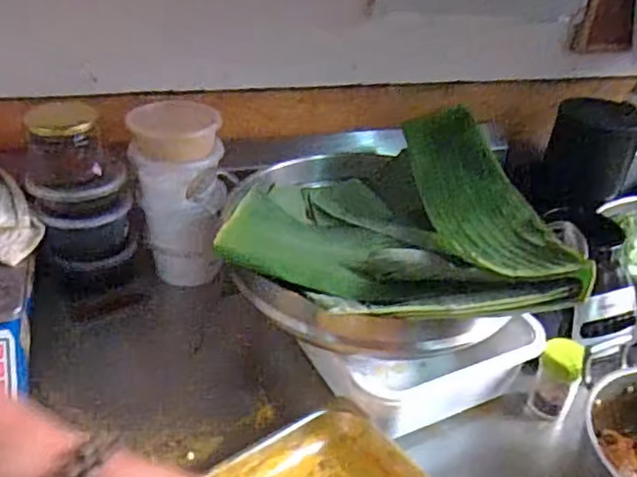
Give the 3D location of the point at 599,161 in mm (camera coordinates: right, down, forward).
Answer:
(431, -119, 947)

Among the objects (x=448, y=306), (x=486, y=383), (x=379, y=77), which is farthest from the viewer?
(x=379, y=77)

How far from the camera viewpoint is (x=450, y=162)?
77.8 centimetres

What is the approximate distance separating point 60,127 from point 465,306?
1.625 ft

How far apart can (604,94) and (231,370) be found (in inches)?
28.35

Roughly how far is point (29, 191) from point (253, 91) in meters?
0.34

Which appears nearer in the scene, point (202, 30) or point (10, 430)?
point (10, 430)

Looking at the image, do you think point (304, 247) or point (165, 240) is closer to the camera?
point (304, 247)

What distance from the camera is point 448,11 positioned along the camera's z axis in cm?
93.2

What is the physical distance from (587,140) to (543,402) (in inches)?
18.31

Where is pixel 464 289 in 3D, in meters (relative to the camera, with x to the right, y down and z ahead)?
(0.139, 0.049, 0.586)

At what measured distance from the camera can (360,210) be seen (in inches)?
32.73

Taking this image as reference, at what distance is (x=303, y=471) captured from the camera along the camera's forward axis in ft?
1.95

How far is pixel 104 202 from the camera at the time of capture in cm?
75.6

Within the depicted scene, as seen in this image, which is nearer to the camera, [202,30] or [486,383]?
[486,383]

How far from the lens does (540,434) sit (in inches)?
27.38

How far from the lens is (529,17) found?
0.95 metres

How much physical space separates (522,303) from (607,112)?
52.5 centimetres

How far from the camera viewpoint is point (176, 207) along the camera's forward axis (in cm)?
77.8

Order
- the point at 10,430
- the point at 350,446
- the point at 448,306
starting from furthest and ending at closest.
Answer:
the point at 350,446
the point at 448,306
the point at 10,430

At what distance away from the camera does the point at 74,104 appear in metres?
0.73

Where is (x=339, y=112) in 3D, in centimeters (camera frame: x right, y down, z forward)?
(3.3, -19.5, 94.4)

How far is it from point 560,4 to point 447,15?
6.74 inches
